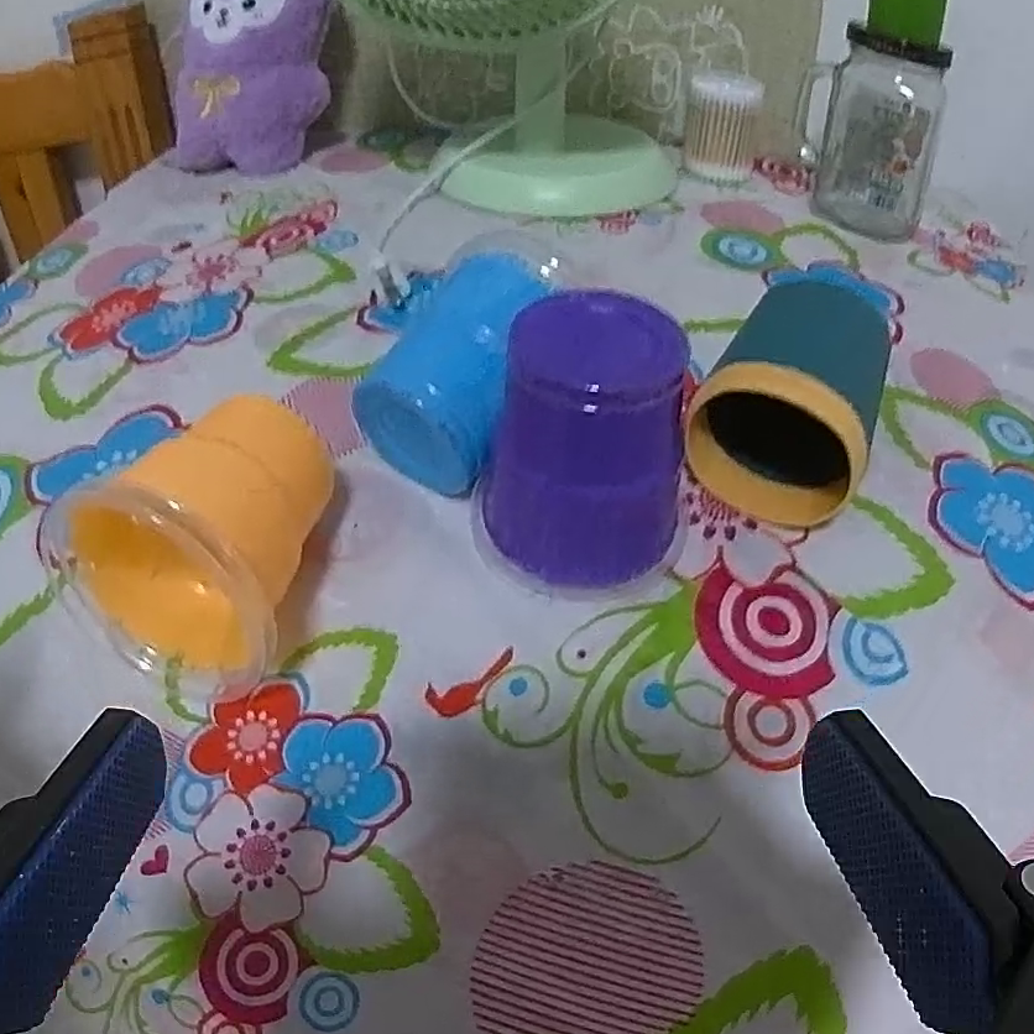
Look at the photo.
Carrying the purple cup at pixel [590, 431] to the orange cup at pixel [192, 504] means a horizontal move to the left in the frame.
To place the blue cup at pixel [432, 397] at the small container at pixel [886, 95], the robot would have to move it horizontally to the right in the image.
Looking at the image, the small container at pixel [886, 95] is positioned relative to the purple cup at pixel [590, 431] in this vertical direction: up.
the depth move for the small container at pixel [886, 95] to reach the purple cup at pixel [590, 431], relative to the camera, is closer
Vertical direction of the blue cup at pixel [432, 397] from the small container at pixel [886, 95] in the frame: down
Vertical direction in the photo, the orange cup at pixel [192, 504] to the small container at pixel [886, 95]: up.
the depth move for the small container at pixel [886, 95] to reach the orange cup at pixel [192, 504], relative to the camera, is closer
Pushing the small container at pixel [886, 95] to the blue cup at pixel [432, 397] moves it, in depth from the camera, closer
